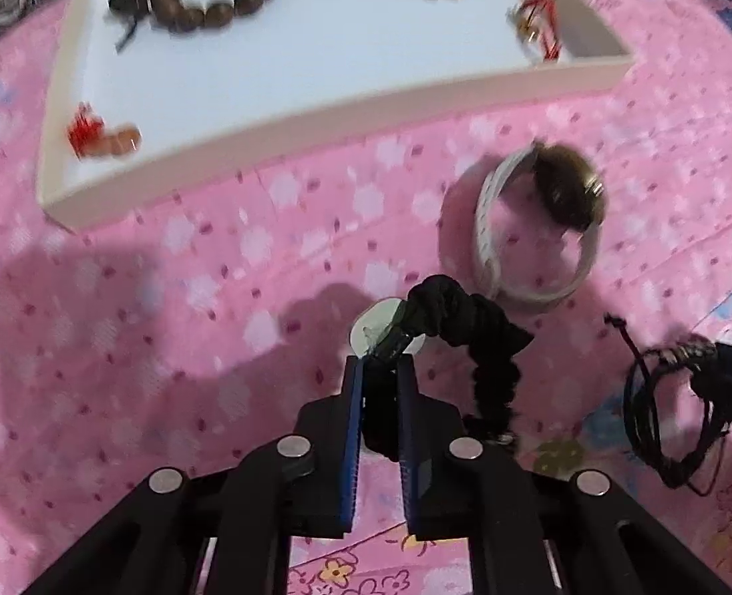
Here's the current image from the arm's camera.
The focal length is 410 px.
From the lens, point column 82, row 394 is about 0.150 m away.
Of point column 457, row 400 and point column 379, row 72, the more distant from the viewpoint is point column 379, row 72.
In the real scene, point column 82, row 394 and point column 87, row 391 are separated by 0.003 m, point to point.
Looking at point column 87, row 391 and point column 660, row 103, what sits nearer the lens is point column 87, row 391.
